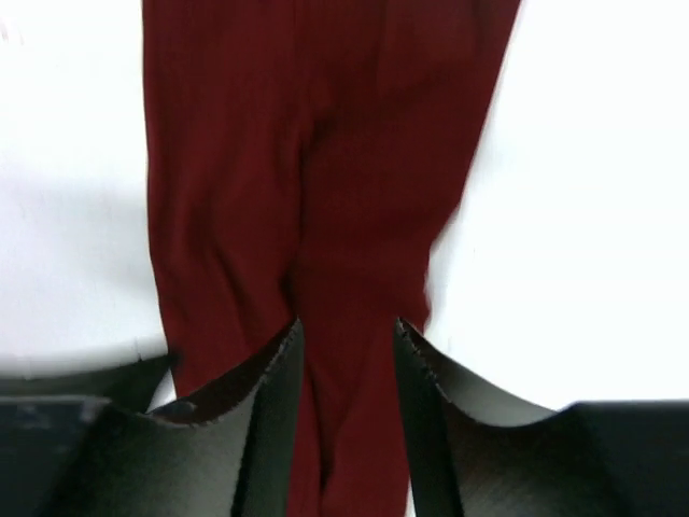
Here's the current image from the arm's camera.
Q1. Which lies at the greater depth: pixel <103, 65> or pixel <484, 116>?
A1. pixel <103, 65>

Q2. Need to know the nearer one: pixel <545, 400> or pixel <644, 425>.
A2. pixel <644, 425>

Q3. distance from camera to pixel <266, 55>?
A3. roughly 0.244 metres

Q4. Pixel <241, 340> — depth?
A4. roughly 0.323 metres

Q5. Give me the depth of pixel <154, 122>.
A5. roughly 0.277 metres

